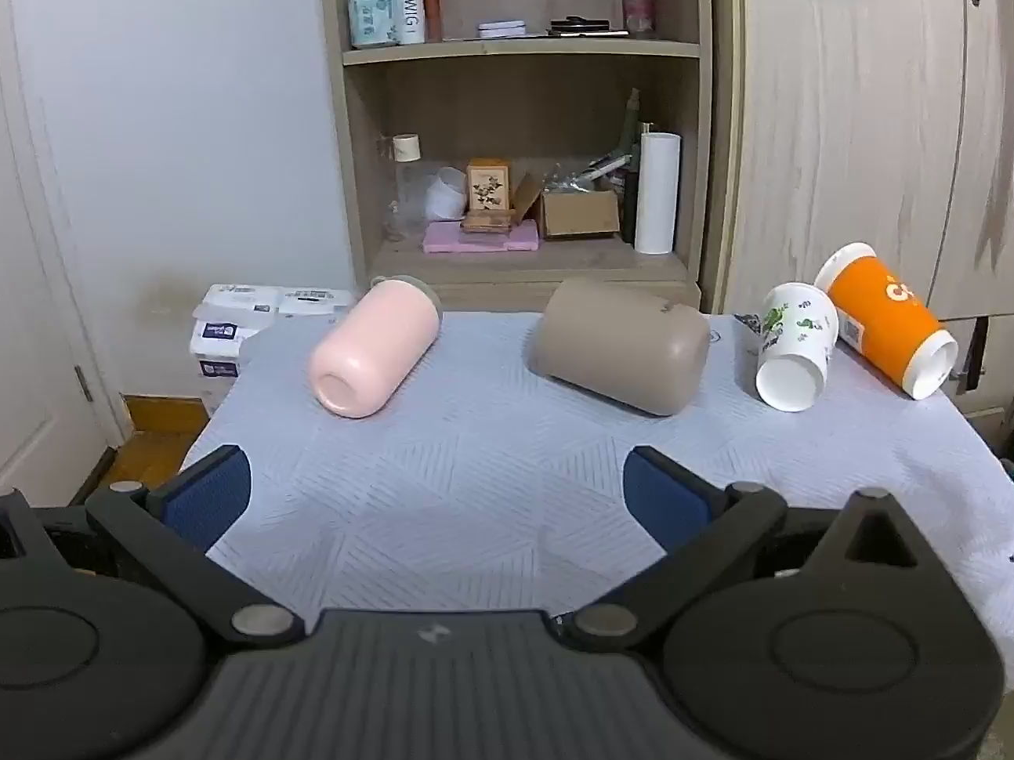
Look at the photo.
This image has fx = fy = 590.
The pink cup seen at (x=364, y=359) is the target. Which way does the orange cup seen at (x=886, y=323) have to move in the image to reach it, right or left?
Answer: left
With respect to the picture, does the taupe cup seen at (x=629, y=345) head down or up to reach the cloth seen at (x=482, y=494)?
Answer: down
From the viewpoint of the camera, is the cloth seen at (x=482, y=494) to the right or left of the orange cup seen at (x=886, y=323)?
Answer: left
